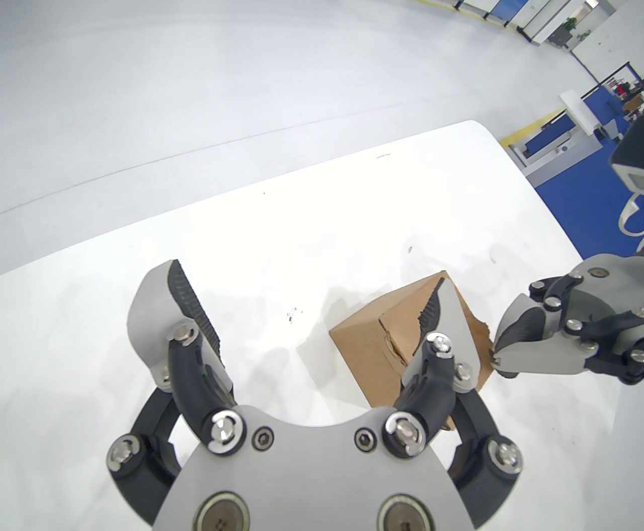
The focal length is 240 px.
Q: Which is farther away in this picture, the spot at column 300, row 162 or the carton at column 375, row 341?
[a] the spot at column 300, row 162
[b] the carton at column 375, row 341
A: a
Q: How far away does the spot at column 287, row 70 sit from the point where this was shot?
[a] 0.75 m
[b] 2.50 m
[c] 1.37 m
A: c
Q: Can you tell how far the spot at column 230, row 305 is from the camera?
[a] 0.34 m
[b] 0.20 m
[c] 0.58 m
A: b
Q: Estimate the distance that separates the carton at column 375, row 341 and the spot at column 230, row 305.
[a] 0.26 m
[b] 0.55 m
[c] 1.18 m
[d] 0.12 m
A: d
